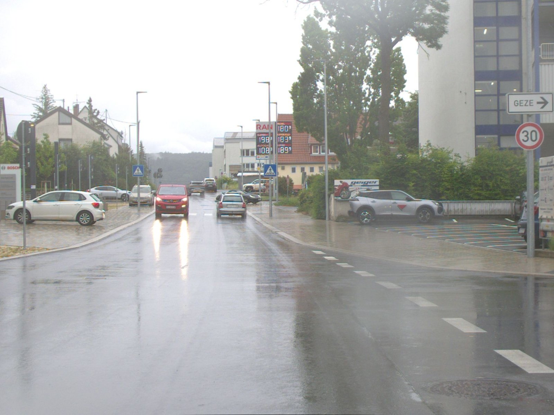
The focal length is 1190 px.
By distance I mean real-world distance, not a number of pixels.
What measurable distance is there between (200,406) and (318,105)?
63.3m

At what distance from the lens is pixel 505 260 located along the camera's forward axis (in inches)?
1006

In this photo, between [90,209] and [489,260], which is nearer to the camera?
[489,260]

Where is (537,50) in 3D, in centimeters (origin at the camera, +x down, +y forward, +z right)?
(-866, 6573, 1446)

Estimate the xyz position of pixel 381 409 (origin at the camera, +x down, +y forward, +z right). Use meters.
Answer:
(1.40, 8.25, 0.73)

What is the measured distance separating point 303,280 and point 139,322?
14.9 metres

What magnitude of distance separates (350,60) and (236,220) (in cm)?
1173

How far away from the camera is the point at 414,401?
8.52m

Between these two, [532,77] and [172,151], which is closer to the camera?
[532,77]

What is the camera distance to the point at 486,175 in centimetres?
5784

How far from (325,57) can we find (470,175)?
57.8 feet

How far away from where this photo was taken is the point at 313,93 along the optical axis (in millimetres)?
71259

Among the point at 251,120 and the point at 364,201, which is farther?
the point at 251,120

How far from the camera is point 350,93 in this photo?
72.6 m

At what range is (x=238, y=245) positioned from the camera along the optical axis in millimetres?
67740

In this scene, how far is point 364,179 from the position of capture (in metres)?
58.1

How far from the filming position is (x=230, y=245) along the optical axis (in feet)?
223

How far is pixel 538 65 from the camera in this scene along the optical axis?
65.7 m

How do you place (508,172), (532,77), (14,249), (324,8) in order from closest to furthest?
1. (14,249)
2. (508,172)
3. (532,77)
4. (324,8)

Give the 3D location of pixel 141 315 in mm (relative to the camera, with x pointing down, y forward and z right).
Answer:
(7205, 79431, -9081)

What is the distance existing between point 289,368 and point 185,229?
10126 mm

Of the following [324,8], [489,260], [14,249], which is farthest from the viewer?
[324,8]

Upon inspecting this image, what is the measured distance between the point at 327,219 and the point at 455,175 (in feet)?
23.6
